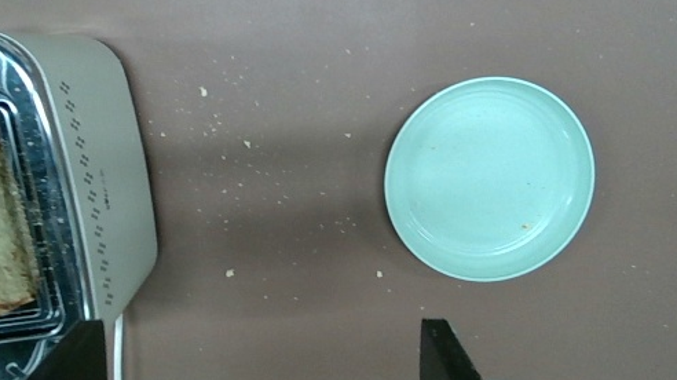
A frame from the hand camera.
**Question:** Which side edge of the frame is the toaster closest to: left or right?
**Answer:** left

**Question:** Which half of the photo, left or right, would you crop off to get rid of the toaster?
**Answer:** left

